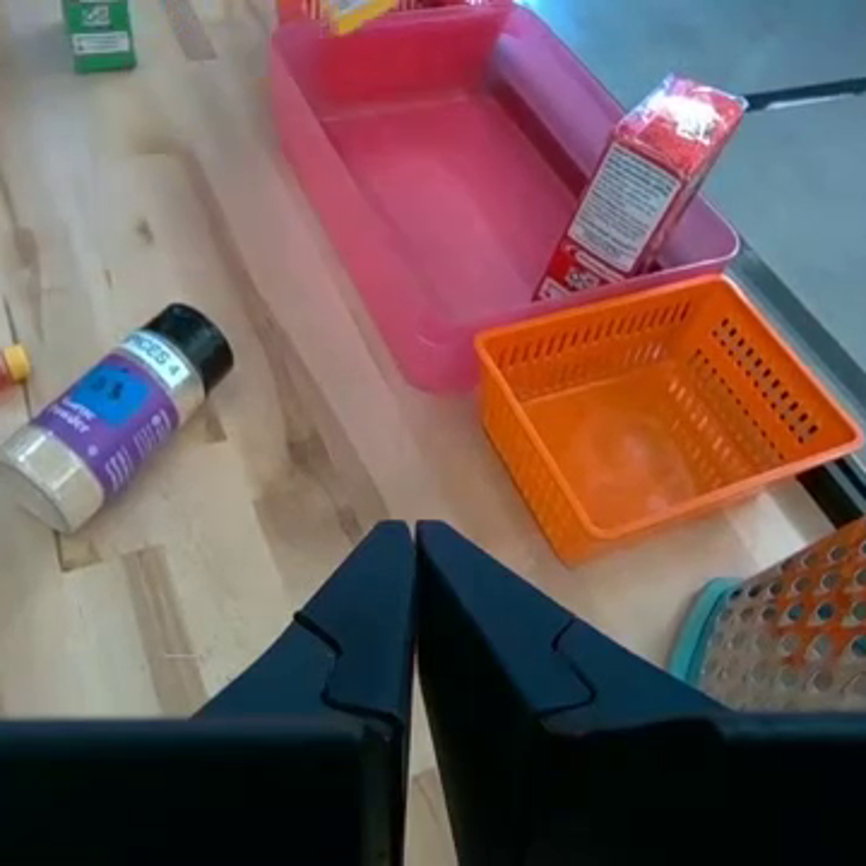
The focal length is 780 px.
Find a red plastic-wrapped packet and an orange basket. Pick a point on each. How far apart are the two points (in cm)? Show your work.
Red plastic-wrapped packet: pixel (672, 135), depth ≈ 35.0 cm
Orange basket: pixel (655, 407), depth ≈ 42.3 cm
Offset across the image ≈ 12.2 cm
Depth offset = 42.3 - 35.0 = 7.3 cm
Distance = √(offset across the image² + depth offset²) = √(12.2² + 7.3²) = 14.2 cm
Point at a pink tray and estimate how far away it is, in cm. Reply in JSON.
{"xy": [446, 116], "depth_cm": 55.2}
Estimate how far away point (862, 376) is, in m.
1.668
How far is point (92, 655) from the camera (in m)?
0.317
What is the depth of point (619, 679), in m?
0.062
